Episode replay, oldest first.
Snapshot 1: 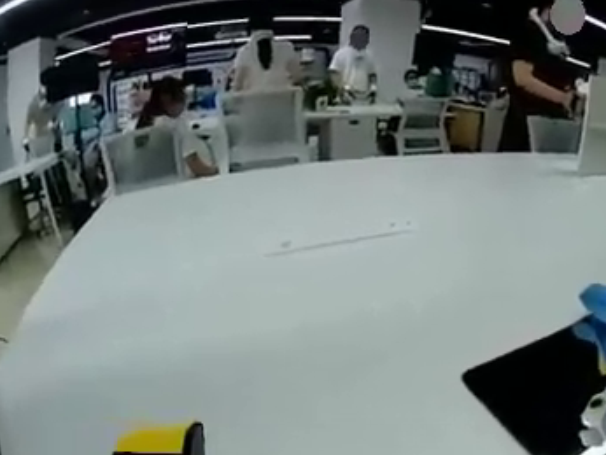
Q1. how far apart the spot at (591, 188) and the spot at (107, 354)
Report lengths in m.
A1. 1.270

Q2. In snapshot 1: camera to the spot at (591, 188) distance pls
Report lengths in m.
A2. 0.892

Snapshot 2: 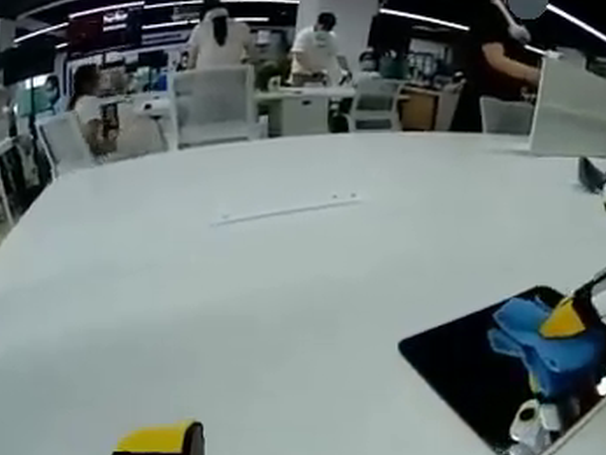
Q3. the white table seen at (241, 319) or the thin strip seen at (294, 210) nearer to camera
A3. white table

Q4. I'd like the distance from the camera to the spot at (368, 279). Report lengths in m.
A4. 0.438

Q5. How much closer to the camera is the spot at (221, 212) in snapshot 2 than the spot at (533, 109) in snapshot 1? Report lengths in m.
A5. 0.760

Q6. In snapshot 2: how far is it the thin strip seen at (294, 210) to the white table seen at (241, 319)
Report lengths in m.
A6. 0.302

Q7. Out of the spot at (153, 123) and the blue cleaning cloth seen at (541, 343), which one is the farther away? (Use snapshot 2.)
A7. spot at (153, 123)

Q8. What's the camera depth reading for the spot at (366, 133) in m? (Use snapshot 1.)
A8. 2.984

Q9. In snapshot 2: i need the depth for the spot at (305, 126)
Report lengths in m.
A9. 2.989

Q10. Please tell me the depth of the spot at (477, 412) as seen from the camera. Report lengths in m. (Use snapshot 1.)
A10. 0.273

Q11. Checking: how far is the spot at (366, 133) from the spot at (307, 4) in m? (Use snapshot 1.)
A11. 4.007

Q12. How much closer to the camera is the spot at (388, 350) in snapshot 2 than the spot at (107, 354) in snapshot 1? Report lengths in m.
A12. 0.107

